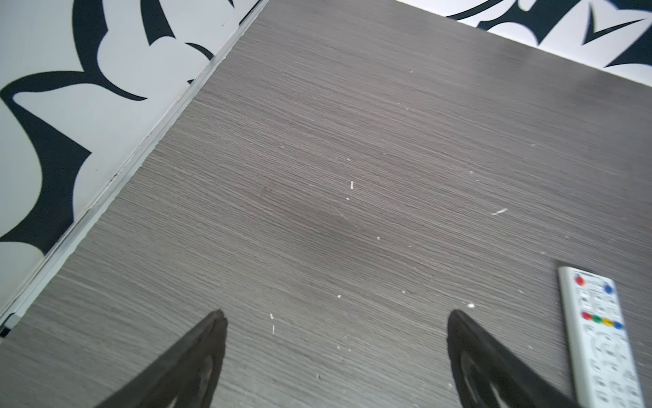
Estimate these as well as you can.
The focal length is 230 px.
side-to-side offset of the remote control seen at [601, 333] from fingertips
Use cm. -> Close to 26.8cm to the right.
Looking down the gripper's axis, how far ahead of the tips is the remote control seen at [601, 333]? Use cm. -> Still 8.0cm.
